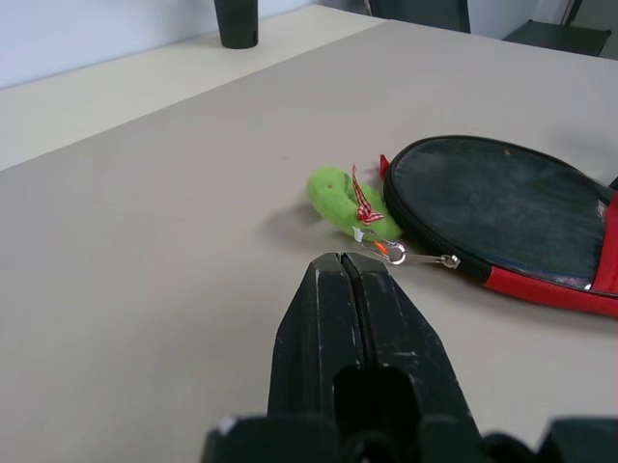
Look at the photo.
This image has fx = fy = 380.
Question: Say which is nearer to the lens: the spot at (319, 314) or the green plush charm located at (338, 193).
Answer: The spot at (319, 314) is the nearer one.

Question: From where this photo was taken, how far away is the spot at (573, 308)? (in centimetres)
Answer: Looks like 22.1 centimetres.

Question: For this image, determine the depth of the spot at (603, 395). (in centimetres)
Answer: Somewhere near 18.6 centimetres.

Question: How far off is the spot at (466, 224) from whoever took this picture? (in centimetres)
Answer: About 23.6 centimetres from the camera.

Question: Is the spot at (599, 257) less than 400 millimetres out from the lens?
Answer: Yes.

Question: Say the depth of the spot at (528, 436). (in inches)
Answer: I'd estimate 6.7 inches.

